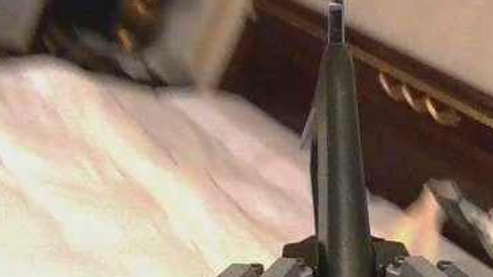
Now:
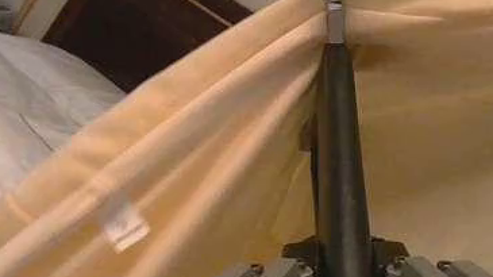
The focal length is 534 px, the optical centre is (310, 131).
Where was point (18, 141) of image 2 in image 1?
[210, 201]
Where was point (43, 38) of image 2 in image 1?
[214, 88]
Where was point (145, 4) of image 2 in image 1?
[292, 49]
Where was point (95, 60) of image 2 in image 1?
[256, 102]
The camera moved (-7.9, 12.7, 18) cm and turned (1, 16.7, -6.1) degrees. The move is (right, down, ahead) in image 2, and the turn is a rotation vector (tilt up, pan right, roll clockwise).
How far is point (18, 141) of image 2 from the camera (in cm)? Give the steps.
In image 1: (210, 201)
Lens distortion: small
Without the rotation = (210, 201) rotated by (-1, -16.7, 6.1) degrees = (25, 197)
Shift in y = 197 - 141 = 56 px
Pixels from centre = 197 - 131 = 66 px
Depth = (focal length * move down - pixels from centre * move ahead) / shift = (534 * 12.7 - 66 * 18) / 56 = (6781.8 - 1188) / 56 = 5593.8 / 56 = 99.9 cm
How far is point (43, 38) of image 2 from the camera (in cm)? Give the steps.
In image 1: (214, 88)
Lens distortion: small
Without the rotation = (214, 88) rotated by (-1, -16.7, 6.1) degrees = (45, 74)
Shift in y = 74 - 38 = 36 px
Pixels from centre = 74 - 131 = -57 px
Depth = (focal length * move down - pixels from centre * move ahead) / shift = (534 * 12.7 - (-57) * 18) / 36 = (6781.8 - (-1026)) / 36 = 7807.8 / 36 = 216.9 cm
